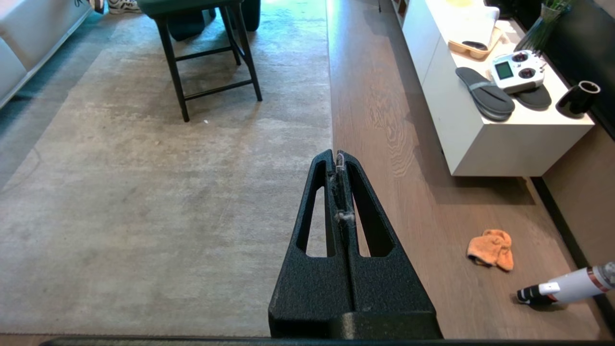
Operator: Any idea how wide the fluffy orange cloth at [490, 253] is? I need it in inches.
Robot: Approx. 6.0 in.
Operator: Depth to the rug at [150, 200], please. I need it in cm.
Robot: Approx. 131.6 cm.
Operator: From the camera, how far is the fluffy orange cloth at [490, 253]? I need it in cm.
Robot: Approx. 115.6 cm.
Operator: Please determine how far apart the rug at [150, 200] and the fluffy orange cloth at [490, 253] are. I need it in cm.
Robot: Approx. 137.8 cm.
